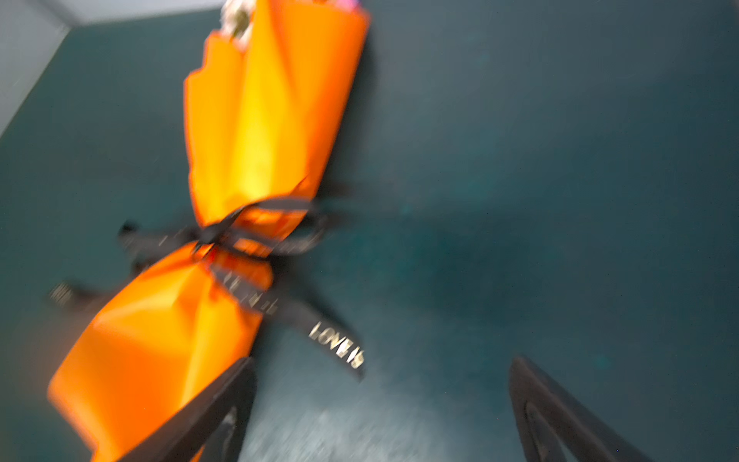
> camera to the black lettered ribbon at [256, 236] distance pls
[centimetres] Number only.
25.7
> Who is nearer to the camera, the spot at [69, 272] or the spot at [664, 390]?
spot at [664, 390]
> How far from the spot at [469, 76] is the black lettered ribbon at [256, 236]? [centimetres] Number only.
31.7
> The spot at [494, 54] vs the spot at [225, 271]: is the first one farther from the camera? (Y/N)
Y
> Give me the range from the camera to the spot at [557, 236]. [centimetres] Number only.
25.3
